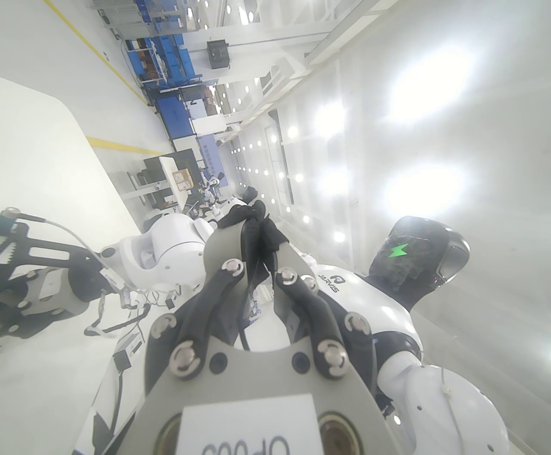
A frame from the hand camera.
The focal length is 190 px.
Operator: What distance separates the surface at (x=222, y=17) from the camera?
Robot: That's 175.9 inches.
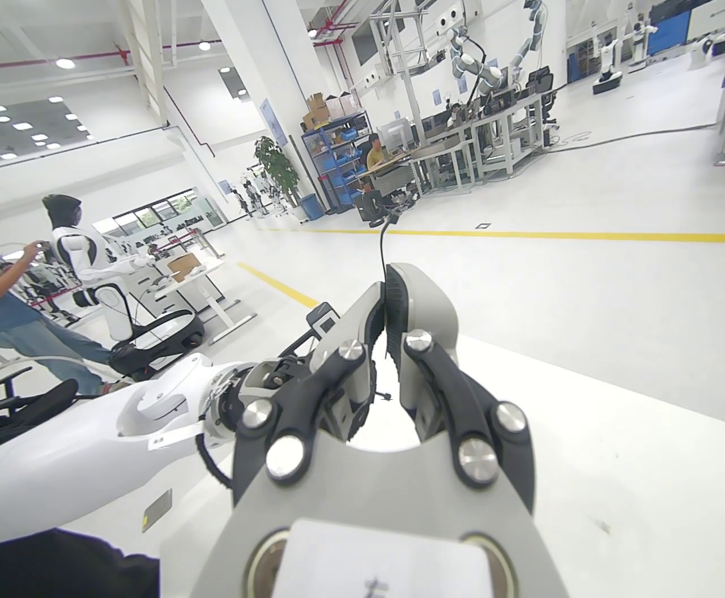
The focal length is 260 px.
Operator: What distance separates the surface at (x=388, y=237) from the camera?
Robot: That's 130.1 inches.
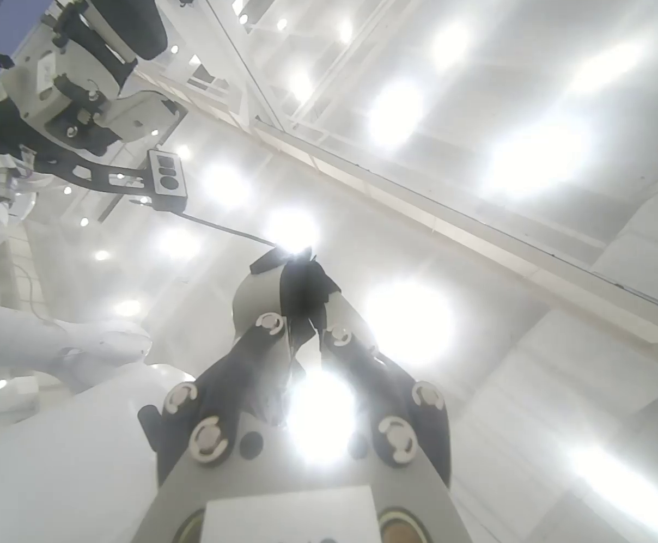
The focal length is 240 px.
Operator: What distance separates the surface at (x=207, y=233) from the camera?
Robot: That's 178.6 inches.
